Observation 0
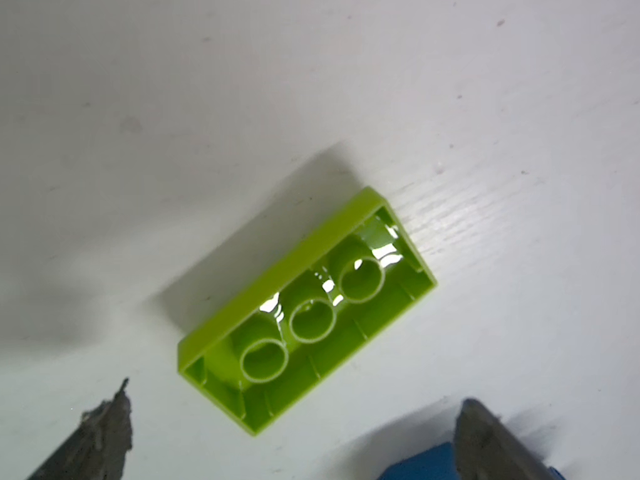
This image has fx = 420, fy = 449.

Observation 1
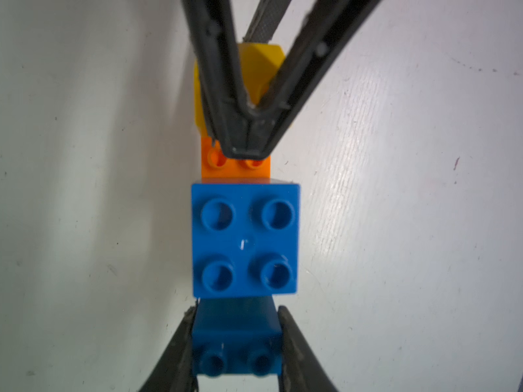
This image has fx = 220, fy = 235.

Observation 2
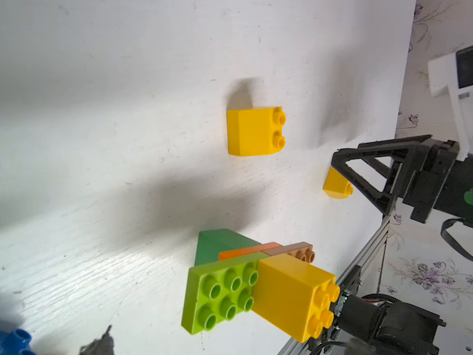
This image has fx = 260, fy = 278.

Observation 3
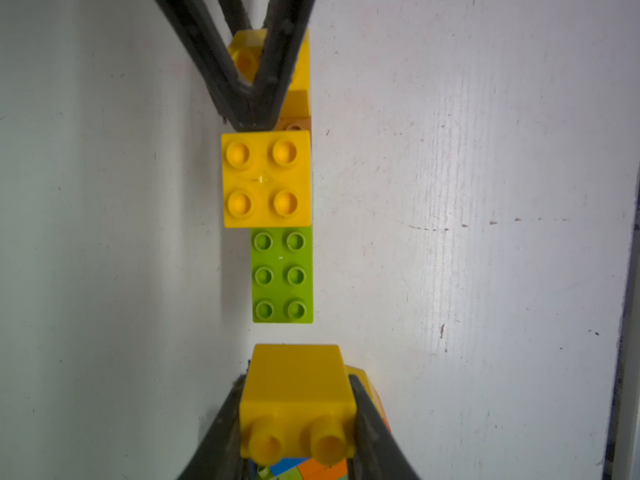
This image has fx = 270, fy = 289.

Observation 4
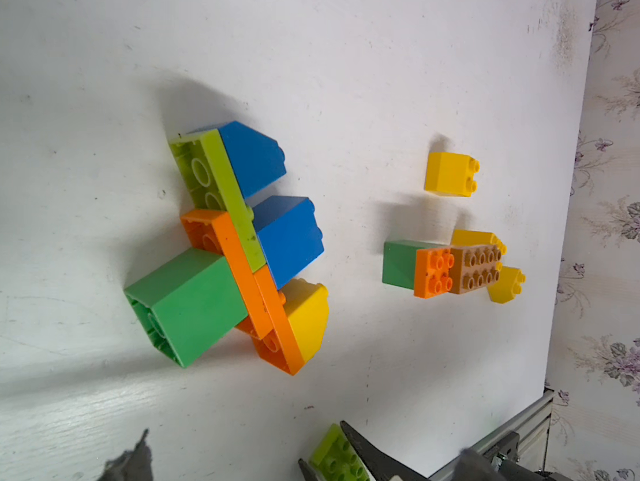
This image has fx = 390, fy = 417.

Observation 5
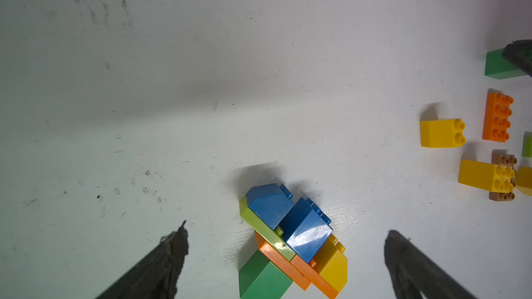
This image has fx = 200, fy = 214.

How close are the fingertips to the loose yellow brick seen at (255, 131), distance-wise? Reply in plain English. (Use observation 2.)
I'd put it at 0.141 metres.

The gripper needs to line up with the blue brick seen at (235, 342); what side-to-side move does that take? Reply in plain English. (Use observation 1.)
Should be 0.001 metres to the left.

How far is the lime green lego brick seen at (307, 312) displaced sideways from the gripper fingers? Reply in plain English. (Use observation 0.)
Something like 0.004 metres to the right.

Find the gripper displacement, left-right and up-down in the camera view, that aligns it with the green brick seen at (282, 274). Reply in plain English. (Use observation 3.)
Correction is 0.007 metres to the left and 0.025 metres up.

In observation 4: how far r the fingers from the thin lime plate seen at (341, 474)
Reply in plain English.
0.215 metres away.

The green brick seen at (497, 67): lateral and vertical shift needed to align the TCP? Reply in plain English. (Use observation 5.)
0.292 metres to the right and 0.033 metres up should do it.

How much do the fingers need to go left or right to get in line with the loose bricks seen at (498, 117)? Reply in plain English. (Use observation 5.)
It's 0.302 metres to the right.

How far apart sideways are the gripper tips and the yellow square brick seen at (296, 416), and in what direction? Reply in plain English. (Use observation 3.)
I'd say 0.001 metres to the left.

